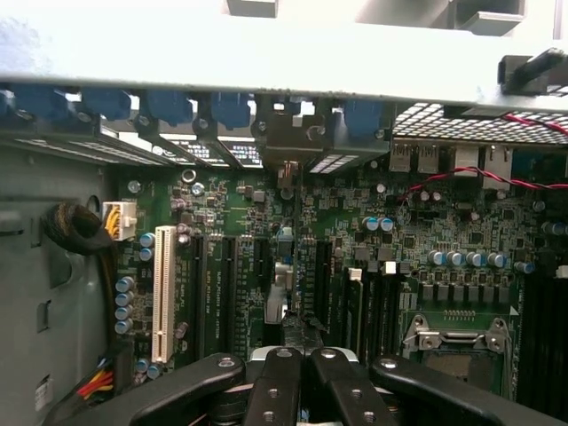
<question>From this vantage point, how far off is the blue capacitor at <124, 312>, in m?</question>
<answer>about 0.224m</answer>
